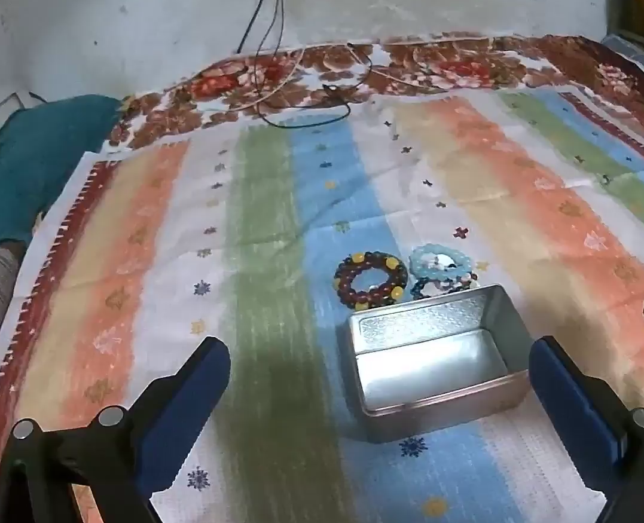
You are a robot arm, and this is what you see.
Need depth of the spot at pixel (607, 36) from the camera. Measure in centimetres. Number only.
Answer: 86.1
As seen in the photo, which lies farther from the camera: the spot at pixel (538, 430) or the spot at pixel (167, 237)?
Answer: spot at pixel (167, 237)
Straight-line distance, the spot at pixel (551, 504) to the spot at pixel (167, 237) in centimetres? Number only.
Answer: 55.7
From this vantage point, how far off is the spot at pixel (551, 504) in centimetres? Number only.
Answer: 19.3
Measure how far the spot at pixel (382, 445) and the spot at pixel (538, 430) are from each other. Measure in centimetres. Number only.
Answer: 13.3
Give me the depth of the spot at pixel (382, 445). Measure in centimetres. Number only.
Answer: 27.4
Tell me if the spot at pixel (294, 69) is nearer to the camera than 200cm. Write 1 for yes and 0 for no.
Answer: 1
